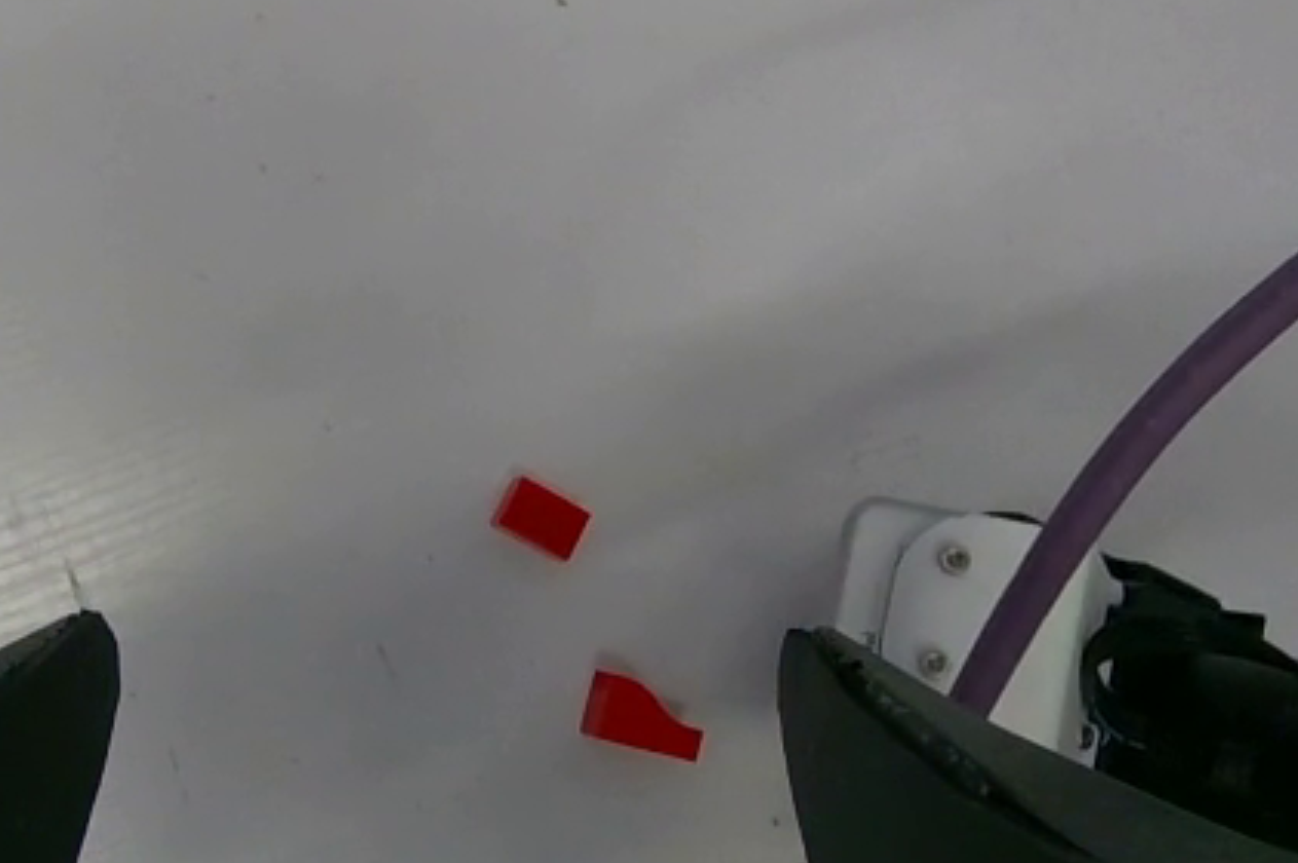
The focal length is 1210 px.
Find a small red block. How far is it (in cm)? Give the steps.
Pixel: (534, 516)
Edge pixels: (502, 497), (577, 534)
Size in pixels = √((577 − 502)² + (534 − 497)²) = 84 px
True size ≈ 2.4 cm
Distance = focal length × true size ÷ size in pixels = 1210 × 2.4 ÷ 84 = 34.6 cm
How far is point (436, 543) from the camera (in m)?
0.351
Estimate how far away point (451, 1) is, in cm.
36.2
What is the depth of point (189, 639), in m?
0.332
